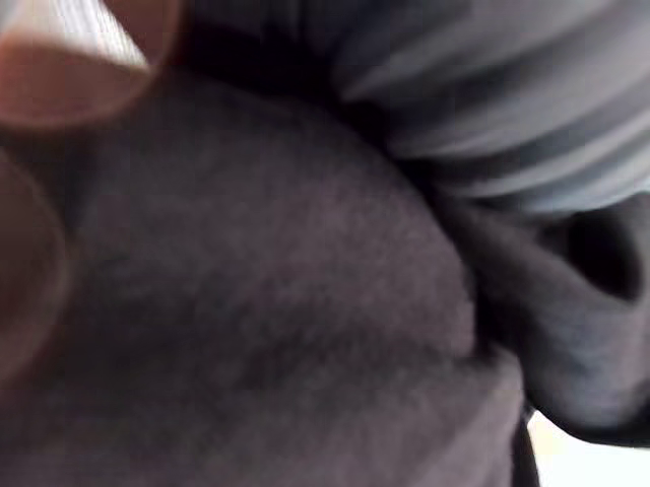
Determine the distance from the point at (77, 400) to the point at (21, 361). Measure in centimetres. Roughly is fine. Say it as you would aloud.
one centimetre
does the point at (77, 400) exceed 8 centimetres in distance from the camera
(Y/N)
N
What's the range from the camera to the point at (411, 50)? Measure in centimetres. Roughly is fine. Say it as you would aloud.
five centimetres
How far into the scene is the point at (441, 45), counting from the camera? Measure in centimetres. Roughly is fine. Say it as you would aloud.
four centimetres
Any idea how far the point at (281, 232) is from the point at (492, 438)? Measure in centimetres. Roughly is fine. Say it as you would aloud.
six centimetres
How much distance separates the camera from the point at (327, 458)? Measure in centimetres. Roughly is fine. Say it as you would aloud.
five centimetres
